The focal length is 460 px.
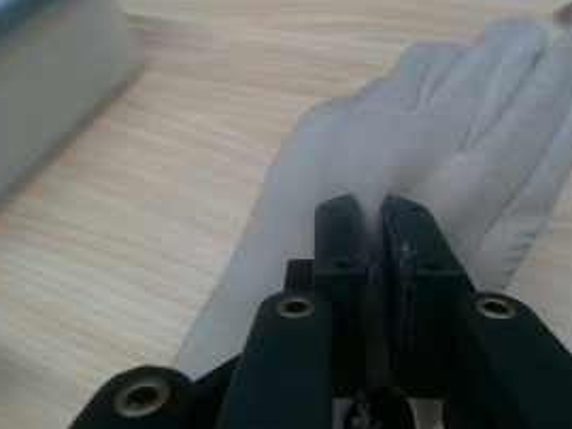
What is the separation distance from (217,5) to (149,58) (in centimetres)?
7.9

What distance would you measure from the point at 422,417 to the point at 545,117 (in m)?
0.08

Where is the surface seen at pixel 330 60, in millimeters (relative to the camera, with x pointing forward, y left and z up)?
(315, -31, 106)

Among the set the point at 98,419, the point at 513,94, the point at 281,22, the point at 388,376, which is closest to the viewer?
the point at 98,419

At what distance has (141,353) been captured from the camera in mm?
209

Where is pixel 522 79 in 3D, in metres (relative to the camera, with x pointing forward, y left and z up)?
(0.118, -0.063, 0.036)

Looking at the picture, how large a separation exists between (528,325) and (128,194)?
0.24 meters

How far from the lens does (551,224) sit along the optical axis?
0.21 m

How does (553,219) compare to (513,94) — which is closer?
(513,94)

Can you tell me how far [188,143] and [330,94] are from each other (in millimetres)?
94

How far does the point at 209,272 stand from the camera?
228mm

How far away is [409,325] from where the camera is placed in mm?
73

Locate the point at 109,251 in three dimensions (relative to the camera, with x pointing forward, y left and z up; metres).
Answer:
(0.249, 0.092, -0.020)

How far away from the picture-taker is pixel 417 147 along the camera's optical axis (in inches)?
4.01

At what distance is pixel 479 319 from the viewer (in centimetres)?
6.5

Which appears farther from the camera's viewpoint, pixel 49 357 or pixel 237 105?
pixel 237 105

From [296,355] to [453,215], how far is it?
54 mm

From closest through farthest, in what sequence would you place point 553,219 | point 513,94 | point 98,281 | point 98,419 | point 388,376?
point 98,419 → point 388,376 → point 513,94 → point 553,219 → point 98,281

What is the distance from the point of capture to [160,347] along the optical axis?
209 mm

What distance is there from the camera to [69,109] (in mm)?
305

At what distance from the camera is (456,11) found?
12.69 inches

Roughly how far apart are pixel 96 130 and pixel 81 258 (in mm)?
103
